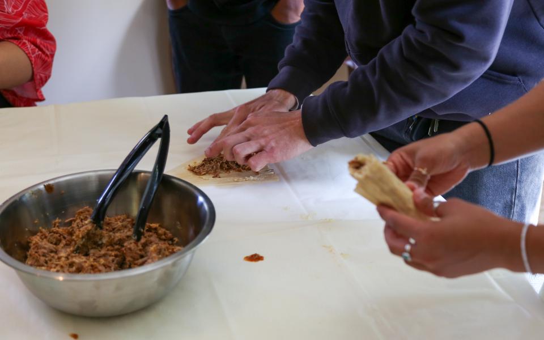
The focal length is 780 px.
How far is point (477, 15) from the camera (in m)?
1.05
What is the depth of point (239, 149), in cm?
125.0
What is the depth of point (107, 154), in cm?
134.4
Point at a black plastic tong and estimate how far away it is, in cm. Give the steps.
Pixel: (128, 170)
Edges: (101, 228), (168, 117)
Span in pixels = sqrt((168 - 101)^2 + (228 - 117)^2) = 130 px
True span: about 17.3 cm
Depth = focal length * true span / span in pixels = 780 * 17.3 / 130 = 103.8 cm
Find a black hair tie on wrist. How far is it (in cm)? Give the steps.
Pixel: (490, 141)
Edges: (479, 119), (492, 164)
Span in pixels = sqrt((492 - 479)^2 + (164 - 119)^2) = 47 px
True span: about 5.7 cm
Depth = focal length * true span / span in pixels = 780 * 5.7 / 47 = 94.6 cm
